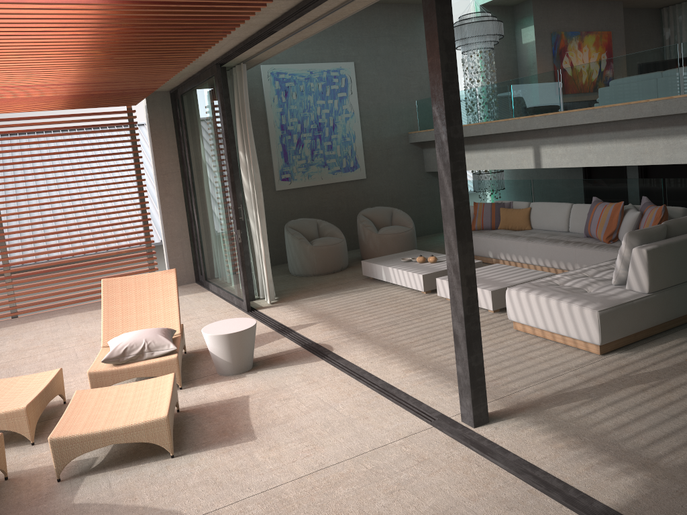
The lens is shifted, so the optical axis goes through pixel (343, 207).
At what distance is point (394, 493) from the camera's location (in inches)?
122

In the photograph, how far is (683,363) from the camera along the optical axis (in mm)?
4254

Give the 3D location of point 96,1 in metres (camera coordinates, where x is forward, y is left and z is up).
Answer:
(3.38, 1.41, 1.17)

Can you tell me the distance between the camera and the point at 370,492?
3.12 metres

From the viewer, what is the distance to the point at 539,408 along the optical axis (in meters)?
3.81

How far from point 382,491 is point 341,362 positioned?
75.7 inches

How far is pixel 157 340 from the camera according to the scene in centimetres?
489

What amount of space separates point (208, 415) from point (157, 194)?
17.7 feet

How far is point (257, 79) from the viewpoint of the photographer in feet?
31.5

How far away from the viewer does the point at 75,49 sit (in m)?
4.55

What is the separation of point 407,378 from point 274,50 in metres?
3.87

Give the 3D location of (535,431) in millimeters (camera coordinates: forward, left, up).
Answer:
(3524, -1142, -1331)

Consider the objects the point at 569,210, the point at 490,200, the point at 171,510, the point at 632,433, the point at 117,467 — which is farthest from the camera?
the point at 490,200

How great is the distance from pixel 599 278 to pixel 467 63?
6.71 meters

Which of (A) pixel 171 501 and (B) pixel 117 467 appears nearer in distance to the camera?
(A) pixel 171 501

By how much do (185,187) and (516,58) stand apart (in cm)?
723

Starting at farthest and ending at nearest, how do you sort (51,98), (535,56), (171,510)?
(535,56)
(51,98)
(171,510)

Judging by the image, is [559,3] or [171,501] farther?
[559,3]

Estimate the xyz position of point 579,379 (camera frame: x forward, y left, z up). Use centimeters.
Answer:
(418, -167, -121)

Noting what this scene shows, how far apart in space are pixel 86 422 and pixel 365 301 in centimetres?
370

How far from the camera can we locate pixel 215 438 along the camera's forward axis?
12.9 ft

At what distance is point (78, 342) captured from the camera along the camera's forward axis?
658 centimetres

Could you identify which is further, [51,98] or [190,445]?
[51,98]
